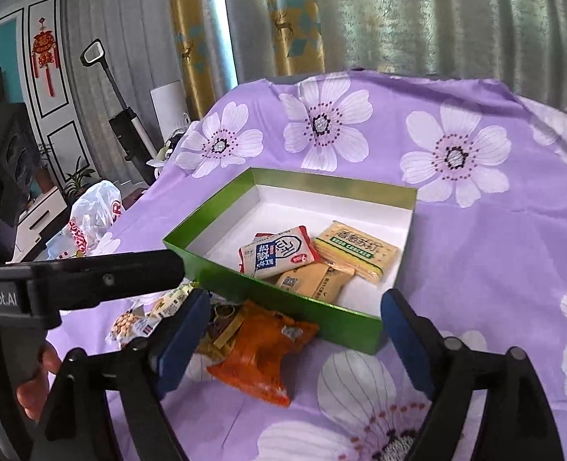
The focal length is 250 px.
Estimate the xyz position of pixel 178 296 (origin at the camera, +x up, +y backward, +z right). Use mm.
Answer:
(-77, -272, -124)

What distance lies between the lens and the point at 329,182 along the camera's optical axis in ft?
1.152

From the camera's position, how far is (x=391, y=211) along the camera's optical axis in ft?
1.064

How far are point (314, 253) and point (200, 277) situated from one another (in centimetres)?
14.0

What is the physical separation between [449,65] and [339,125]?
59.8cm

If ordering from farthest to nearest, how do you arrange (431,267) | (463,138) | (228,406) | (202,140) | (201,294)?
1. (202,140)
2. (463,138)
3. (431,267)
4. (228,406)
5. (201,294)

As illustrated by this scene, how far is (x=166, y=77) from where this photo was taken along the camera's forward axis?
1096 millimetres

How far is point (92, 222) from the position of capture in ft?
2.203

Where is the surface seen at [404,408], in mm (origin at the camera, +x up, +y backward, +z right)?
(-154, -157, 100)

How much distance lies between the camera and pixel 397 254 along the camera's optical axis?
29.1cm

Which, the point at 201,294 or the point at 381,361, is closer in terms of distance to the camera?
the point at 201,294

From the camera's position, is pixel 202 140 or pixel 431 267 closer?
pixel 431 267

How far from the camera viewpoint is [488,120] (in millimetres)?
334

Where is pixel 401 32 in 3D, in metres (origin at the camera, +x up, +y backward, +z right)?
(0.705, -0.612, 0.407)

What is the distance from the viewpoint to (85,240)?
662mm

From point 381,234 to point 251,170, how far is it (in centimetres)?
23.3

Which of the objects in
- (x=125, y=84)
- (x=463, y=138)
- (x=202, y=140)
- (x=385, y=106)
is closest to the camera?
(x=463, y=138)

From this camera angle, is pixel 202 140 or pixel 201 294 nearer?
pixel 201 294

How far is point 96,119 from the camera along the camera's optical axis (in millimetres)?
1537

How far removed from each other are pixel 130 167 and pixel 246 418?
2.075 m

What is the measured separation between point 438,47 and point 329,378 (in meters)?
0.983

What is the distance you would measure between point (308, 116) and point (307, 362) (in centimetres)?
48.3

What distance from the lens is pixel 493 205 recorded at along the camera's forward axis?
31.5cm
